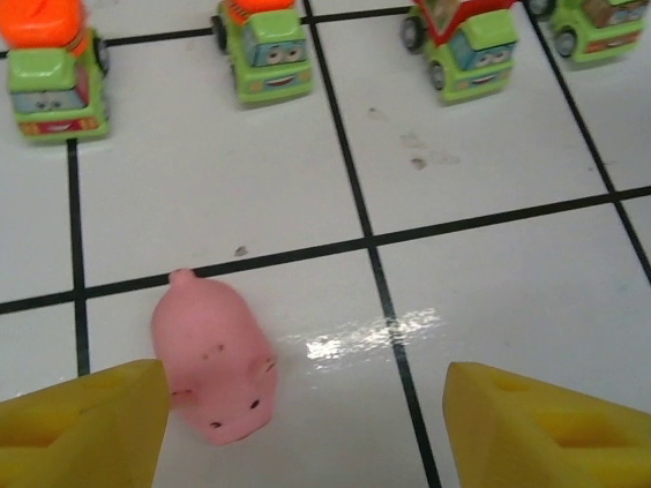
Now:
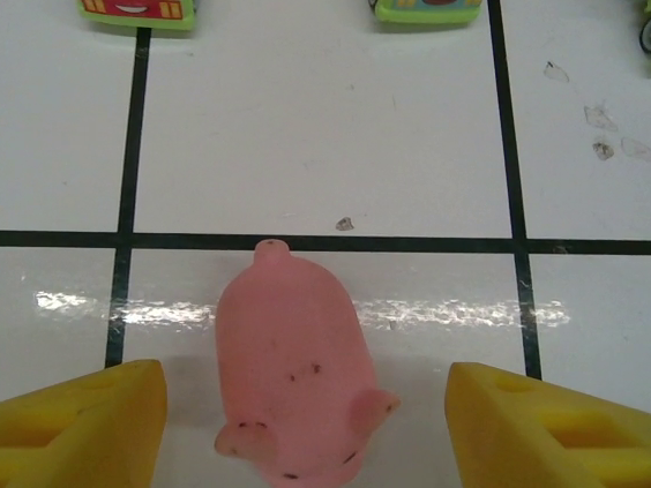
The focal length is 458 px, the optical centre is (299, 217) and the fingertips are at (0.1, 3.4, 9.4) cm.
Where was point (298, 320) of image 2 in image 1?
[204, 317]
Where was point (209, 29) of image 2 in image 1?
[120, 129]
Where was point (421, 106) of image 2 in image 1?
[284, 156]
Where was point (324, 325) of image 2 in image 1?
[222, 317]
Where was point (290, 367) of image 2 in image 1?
[202, 350]
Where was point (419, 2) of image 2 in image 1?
[265, 86]
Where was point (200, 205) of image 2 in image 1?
[133, 258]
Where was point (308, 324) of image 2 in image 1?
[211, 319]
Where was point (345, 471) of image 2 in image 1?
[255, 415]
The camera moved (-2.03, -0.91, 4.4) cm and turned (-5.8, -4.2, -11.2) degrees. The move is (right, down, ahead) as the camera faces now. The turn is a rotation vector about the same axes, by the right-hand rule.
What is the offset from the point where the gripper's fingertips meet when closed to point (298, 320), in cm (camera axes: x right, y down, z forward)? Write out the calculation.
In image 1: (204, 317)
Lens distortion: small
Without the rotation = (204, 317) rotated by (5.8, 4.2, 11.2) degrees = (227, 252)
Disparity in x = 227 - 298 = -71 px
Pixels from centre = 227 - 299 = -72 px
Depth = (focal length * move right - pixels from centre * move ahead) / disparity = (458 * (-2.03) - (-72) * 4.4) / (-71) = (-929.74 - (-316.8)) / (-71) = -612.94 / (-71) = 8.6 cm
Right of the camera = (x - centre x) * depth / focal length = (298 - 299) * 8.6 / 458 = 0.0 cm
Down from the camera = (y - centre y) * depth / focal length = (320 - 217) * 8.6 / 458 = 1.9 cm
From the fingertips = (right, down, depth) - fingertips = (0.0, 1.9, 8.6) - (0.1, 3.4, 9.4) = (-0.1, -1.5, -0.8) cm
Is that point where the fingertips would close? maybe
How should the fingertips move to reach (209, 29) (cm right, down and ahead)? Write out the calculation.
In image 1: (120, 129)
Lens distortion: small
Without the rotation = (120, 129) rotated by (5.8, 4.2, 11.2) degrees = (178, 52)
Disparity in x = 178 - 209 = -31 px
Pixels from centre = 178 - 299 = -121 px
Depth = (focal length * move right - pixels from centre * move ahead) / disparity = (458 * (-2.03) - (-121) * 4.4) / (-31) = (-929.74 - (-532.4)) / (-31) = -397.34 / (-31) = 12.8 cm
Right of the camera = (x - centre x) * depth / focal length = (209 - 299) * 12.8 / 458 = -2.5 cm
Down from the camera = (y - centre y) * depth / focal length = (29 - 217) * 12.8 / 458 = -5.3 cm
From the fingertips = (right, down, depth) - fingertips = (-2.5, -5.3, 12.8) - (0.1, 3.4, 9.4) = (-2.6, -8.7, 3.4) cm
Is that point where the fingertips would close? no
